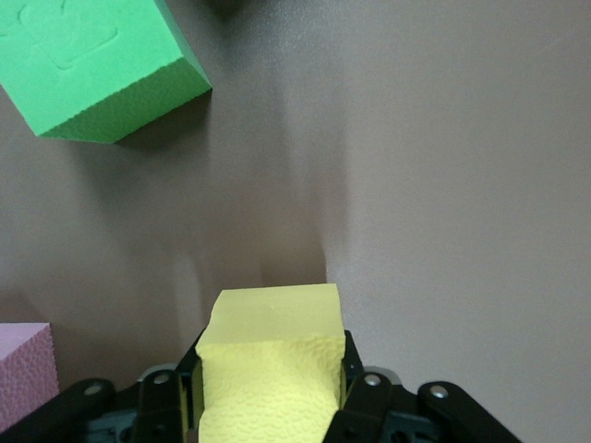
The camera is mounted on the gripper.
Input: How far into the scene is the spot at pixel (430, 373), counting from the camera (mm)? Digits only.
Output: 220
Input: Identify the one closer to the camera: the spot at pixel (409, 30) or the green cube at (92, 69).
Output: green cube at (92, 69)
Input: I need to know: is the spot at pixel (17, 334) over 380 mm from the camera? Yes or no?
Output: no
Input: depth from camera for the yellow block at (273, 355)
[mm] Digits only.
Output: 126
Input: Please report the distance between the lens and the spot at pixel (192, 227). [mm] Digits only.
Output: 194
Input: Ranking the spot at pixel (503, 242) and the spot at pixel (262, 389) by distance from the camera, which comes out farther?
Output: spot at pixel (503, 242)
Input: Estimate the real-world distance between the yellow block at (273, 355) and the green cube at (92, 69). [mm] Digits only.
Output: 117
